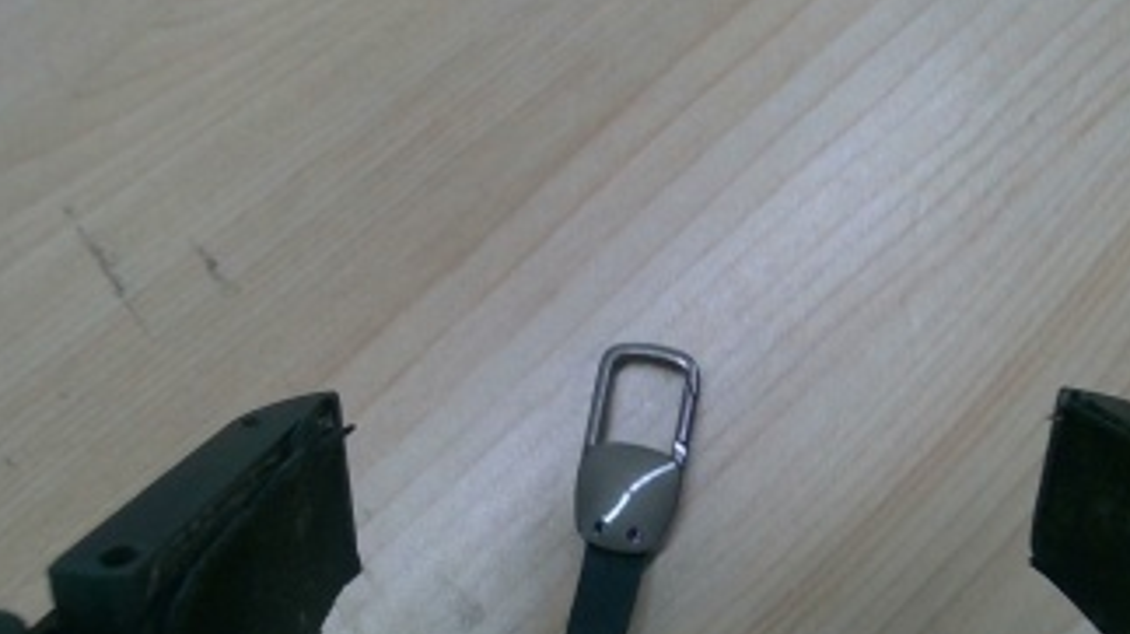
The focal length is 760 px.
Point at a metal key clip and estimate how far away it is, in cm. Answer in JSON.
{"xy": [627, 474], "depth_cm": 15.2}
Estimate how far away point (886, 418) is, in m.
0.16
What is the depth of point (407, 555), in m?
0.16
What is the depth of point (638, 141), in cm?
17.4
